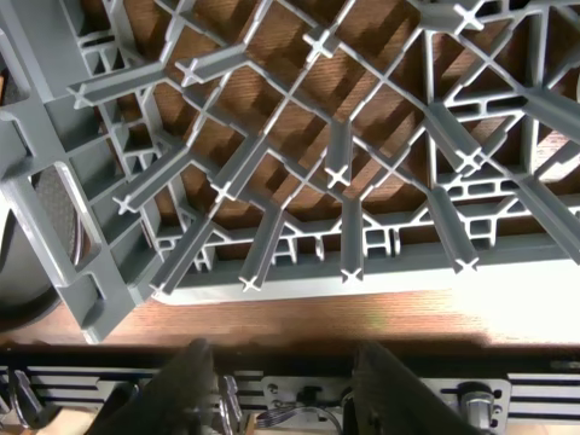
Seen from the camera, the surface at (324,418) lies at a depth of 34.1 cm.
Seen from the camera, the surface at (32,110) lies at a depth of 19.8 cm.
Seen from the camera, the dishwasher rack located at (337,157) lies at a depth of 18.2 cm.
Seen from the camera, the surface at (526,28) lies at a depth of 21.0 cm.
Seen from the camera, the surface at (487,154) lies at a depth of 23.1 cm.
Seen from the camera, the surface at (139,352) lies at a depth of 38.5 cm.
